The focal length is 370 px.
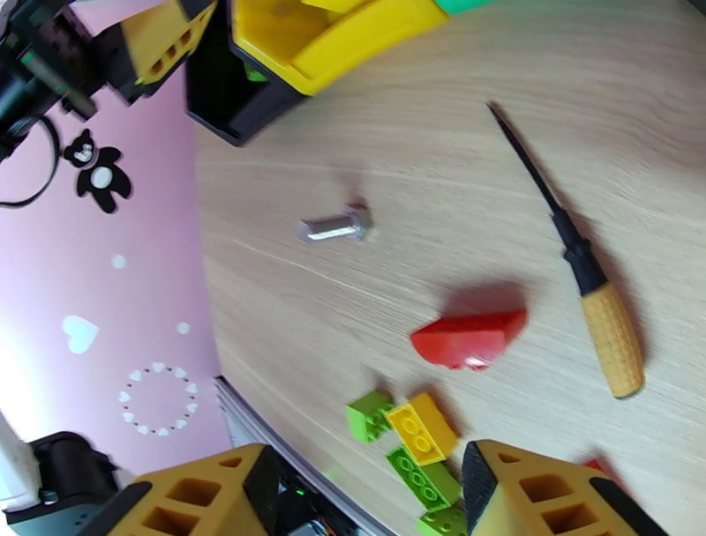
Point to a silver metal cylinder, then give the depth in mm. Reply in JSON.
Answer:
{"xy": [335, 230], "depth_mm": 246}

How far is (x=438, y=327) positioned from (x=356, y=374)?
12.6 centimetres

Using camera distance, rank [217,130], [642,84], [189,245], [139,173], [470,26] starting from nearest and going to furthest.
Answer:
[642,84], [470,26], [217,130], [139,173], [189,245]

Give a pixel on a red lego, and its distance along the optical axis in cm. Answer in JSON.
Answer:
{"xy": [468, 338], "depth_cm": 18.3}

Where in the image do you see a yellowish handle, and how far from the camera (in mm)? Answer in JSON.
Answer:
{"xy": [609, 336], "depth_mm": 136}

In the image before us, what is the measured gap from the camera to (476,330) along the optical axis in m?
0.181

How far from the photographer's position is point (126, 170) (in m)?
0.465

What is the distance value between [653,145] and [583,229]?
0.057 metres

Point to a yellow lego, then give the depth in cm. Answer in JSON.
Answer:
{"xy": [422, 429], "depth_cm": 24.3}

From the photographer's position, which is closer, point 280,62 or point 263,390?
point 280,62

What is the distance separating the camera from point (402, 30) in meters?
0.160

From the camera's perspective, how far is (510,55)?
15.5 cm

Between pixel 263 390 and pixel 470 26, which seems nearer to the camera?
pixel 470 26

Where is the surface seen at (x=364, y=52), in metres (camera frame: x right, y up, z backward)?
(0.000, 0.128, -0.182)

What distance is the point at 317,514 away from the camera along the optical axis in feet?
1.459

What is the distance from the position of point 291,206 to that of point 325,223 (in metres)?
0.100

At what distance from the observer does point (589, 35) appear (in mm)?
120

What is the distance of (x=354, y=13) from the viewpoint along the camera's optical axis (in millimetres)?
164

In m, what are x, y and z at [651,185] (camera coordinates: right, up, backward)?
(0.128, 0.041, -0.122)

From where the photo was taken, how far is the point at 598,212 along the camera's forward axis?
0.146 meters

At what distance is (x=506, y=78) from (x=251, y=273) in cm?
34.8
